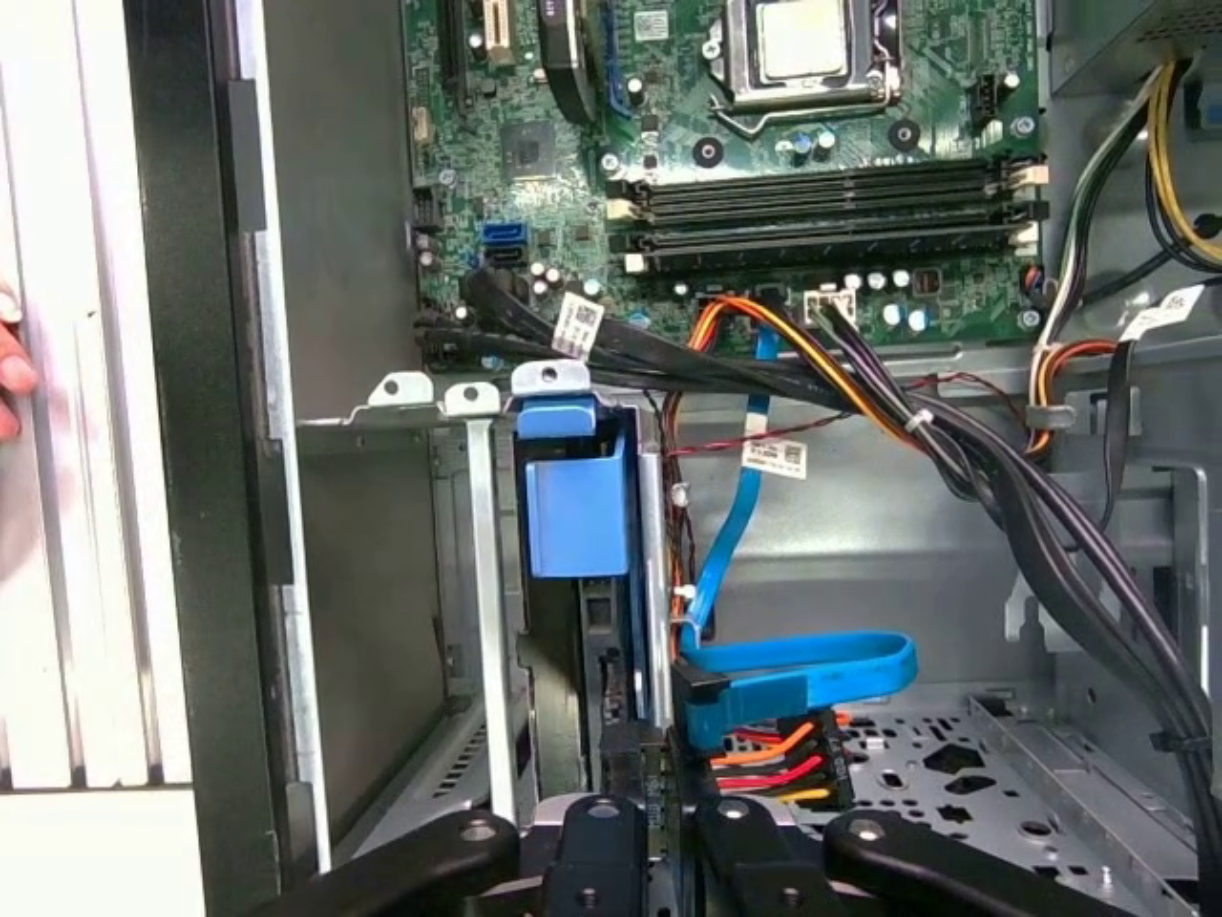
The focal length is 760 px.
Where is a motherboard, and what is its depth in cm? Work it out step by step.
Location: (652, 157)
Opposite edges: (413, 172), (1045, 172)
Span in the image = 1045 - 413 = 632 px
Real span ≈ 24.0 cm
Distance from the camera = focal length × real span / span in the image = 760 × 24.0 / 632 = 28.9 cm
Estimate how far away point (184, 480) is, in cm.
15.9
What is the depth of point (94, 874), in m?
0.36
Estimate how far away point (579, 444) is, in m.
0.17
